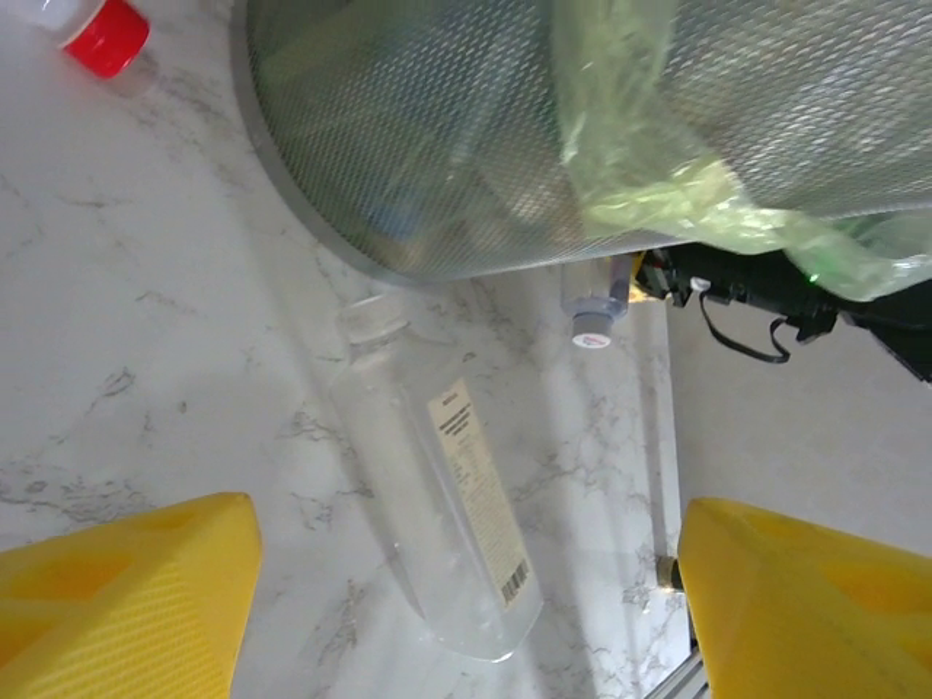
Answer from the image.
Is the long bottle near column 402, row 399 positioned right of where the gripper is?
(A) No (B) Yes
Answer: (A) No
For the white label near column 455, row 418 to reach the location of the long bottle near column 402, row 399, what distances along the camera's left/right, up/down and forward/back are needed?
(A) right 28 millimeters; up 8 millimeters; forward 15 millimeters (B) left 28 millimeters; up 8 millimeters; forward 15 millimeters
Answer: (B) left 28 millimeters; up 8 millimeters; forward 15 millimeters
